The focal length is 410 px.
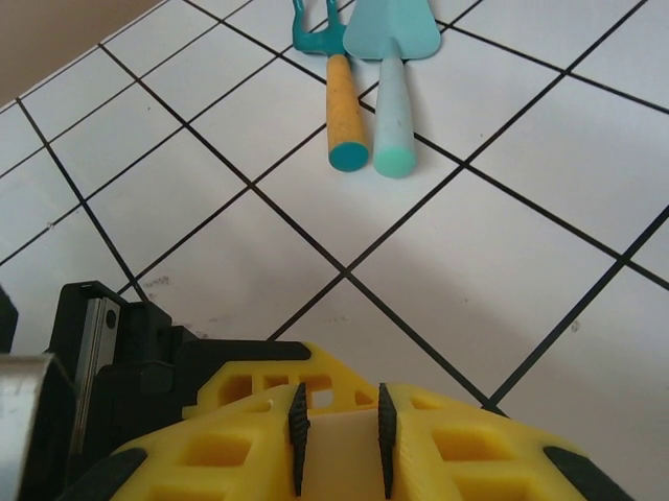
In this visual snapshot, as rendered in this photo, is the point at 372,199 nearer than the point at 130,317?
No

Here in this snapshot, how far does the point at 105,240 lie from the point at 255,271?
125 mm

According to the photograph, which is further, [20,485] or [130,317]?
[130,317]

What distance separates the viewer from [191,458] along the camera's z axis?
0.067 meters

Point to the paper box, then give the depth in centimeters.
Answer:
(340, 459), 9.8 centimeters

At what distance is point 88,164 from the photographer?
1.112 feet

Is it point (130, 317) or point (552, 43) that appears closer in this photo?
point (130, 317)

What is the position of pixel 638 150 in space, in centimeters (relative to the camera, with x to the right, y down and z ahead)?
(17.2, -5.9, 23.1)

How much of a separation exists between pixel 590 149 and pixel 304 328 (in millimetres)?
194

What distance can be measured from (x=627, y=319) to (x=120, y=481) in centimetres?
21.3

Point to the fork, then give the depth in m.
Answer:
(335, 84), 0.288 m

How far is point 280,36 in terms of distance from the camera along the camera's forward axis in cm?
36.6

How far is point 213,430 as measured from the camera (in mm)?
70

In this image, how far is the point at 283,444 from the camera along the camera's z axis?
0.070 m

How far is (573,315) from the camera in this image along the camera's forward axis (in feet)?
0.644

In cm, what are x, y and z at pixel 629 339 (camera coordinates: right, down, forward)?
(13.4, 3.9, 18.5)

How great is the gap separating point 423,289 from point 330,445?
0.435 feet

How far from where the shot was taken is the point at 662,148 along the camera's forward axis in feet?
0.747

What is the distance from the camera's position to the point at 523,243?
0.220 meters
